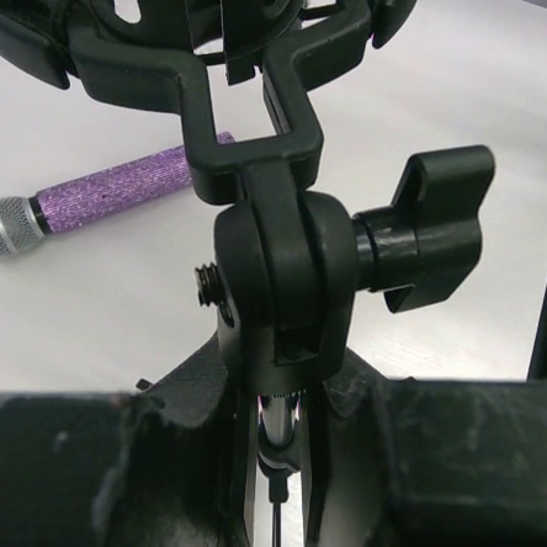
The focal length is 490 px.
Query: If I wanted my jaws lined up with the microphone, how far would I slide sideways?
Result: 222 mm to the left
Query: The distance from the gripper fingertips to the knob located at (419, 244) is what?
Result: 80 mm
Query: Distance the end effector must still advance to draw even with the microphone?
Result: 187 mm
